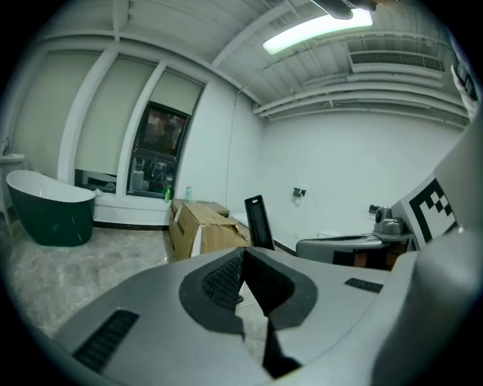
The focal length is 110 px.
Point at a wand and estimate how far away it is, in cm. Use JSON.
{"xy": [259, 222], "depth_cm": 22.2}
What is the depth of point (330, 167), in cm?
141.3
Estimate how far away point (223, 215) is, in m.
1.525
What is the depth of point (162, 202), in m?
1.522
